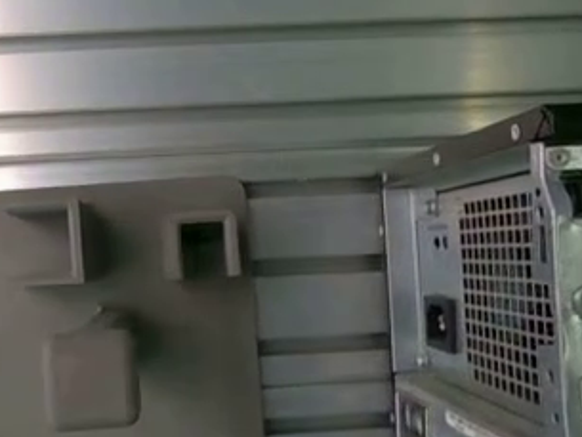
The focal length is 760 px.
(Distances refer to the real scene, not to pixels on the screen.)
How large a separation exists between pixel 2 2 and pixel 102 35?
5.3cm

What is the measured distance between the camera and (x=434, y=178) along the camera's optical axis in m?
0.34

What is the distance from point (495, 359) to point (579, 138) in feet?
0.35

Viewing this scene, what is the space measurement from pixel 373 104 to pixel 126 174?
129 millimetres

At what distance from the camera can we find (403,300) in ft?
1.25

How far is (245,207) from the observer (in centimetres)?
37.7

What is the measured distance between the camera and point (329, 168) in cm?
38.9

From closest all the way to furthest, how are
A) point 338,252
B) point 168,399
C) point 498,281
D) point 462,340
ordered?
point 498,281
point 462,340
point 168,399
point 338,252

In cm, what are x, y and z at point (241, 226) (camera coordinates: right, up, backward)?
(-2.5, -0.4, -37.6)

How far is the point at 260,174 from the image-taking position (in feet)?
1.26

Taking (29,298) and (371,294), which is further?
(371,294)

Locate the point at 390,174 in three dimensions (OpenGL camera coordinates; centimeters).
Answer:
(4.6, 2.1, -37.0)

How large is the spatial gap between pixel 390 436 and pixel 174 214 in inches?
6.31

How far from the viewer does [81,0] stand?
1.219 ft

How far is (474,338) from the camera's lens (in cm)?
32.1

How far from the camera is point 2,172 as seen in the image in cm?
36.1

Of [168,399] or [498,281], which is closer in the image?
[498,281]

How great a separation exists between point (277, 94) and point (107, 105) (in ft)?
0.28

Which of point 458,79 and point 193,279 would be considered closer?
point 193,279

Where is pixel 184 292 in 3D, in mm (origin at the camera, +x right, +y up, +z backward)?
(-53, -36, -368)

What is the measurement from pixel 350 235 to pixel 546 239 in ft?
0.55

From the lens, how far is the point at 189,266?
0.36m

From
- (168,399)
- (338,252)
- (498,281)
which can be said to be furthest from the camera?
(338,252)
